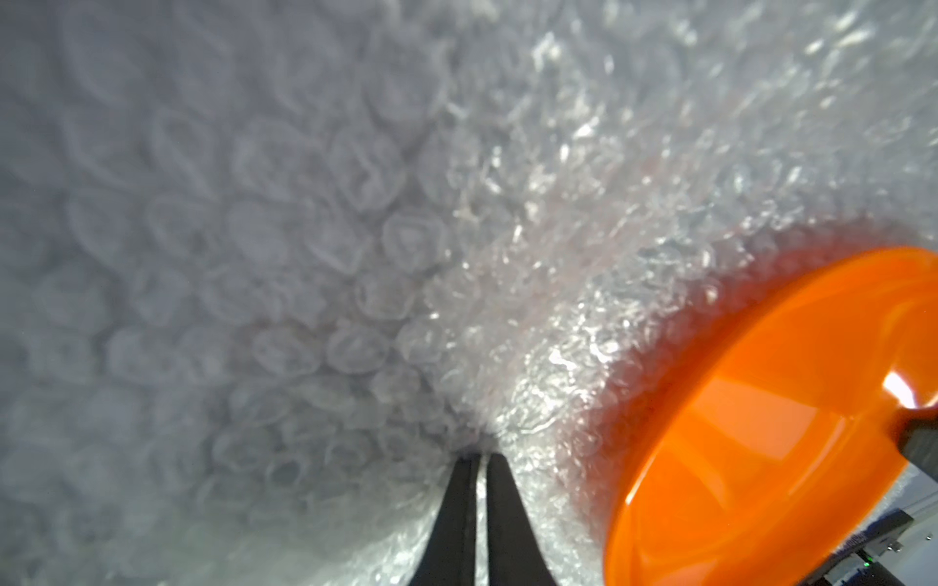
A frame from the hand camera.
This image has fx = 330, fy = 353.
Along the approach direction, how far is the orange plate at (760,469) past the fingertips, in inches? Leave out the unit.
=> 1.2
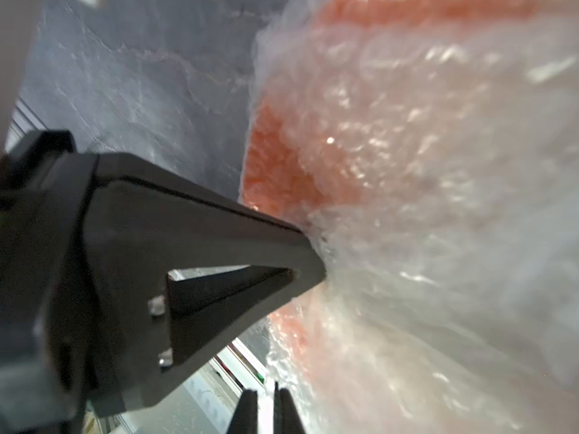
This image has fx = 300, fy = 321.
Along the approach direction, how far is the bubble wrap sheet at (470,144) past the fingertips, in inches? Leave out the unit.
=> 0.2
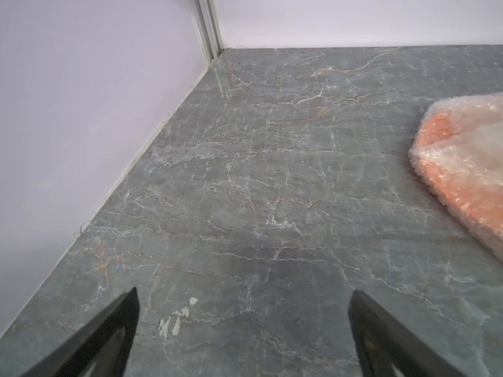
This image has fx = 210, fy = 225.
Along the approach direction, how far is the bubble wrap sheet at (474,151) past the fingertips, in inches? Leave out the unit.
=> 5.1
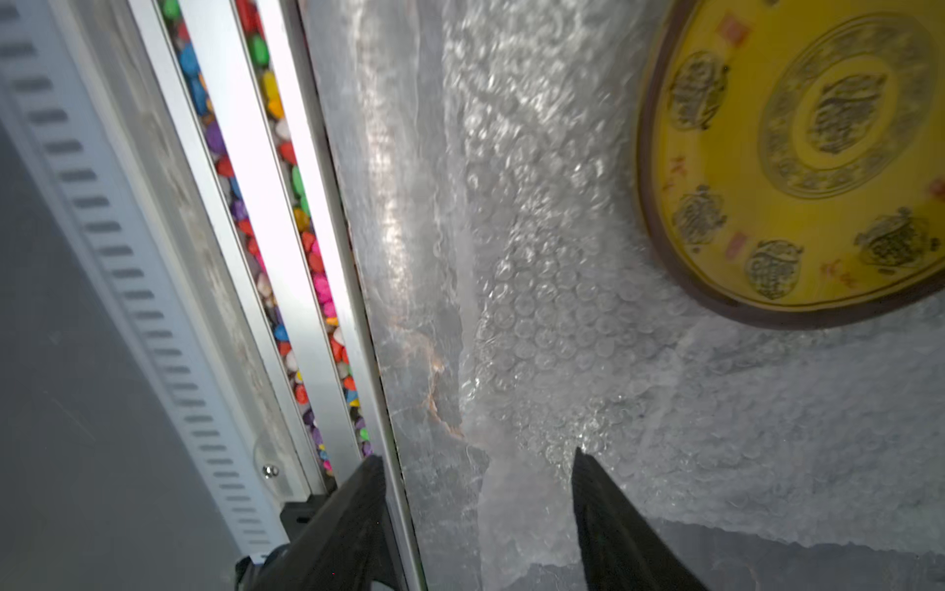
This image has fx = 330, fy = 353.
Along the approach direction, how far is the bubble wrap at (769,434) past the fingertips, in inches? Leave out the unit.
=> 2.6
